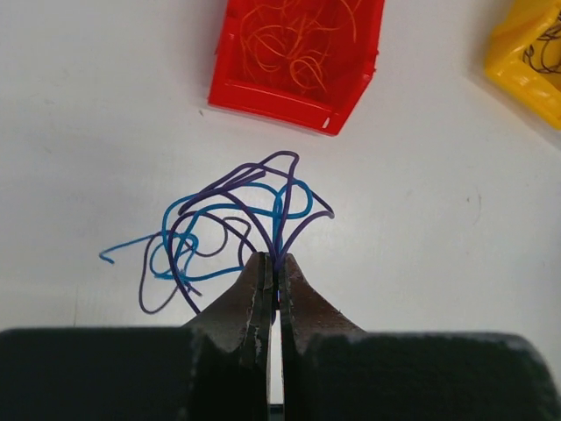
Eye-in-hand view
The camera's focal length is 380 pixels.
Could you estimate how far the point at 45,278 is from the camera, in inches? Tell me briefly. The distance from the camera to the point at 45,278 is 12.8 in.
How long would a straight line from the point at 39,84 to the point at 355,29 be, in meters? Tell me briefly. Between the point at 39,84 and the point at 355,29, the distance is 0.269 m.
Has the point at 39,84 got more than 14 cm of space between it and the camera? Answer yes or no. yes
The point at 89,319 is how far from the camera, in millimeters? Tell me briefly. The point at 89,319 lies at roughly 335 mm from the camera.
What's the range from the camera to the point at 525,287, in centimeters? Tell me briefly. In this image, the depth of the point at 525,287 is roughly 45.7 cm.
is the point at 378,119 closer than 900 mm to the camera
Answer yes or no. yes
